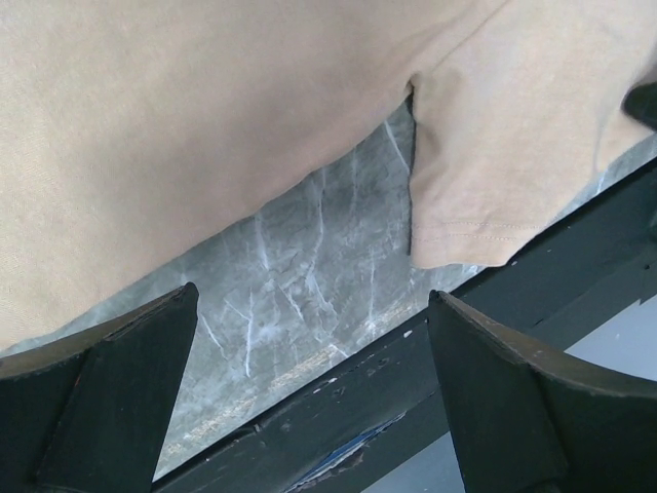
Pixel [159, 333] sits 12 cm from the camera.
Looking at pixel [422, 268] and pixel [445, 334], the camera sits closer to pixel [445, 334].
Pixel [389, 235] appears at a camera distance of 20 cm.
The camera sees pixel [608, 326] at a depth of 32 cm.
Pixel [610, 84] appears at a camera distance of 21 cm.
